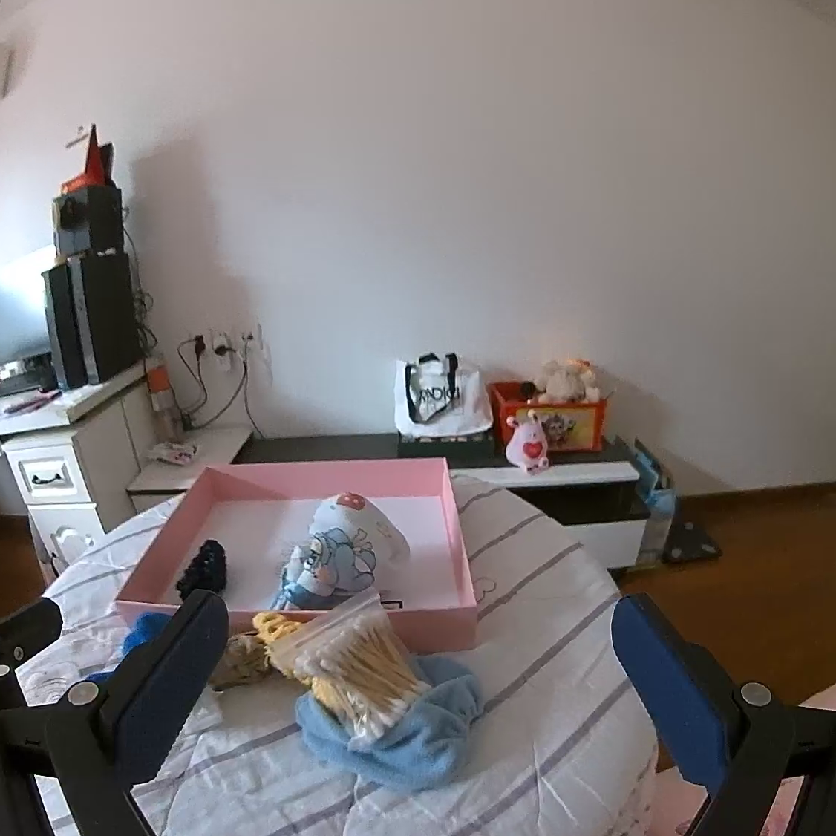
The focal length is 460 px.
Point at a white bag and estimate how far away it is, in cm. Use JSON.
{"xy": [441, 396], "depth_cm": 140.7}
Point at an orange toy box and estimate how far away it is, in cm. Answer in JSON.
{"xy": [572, 427], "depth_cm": 141.0}
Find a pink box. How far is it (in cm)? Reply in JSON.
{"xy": [259, 511], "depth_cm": 52.6}
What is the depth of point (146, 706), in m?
0.063
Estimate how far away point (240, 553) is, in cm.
45.1
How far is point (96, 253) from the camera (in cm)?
103.8
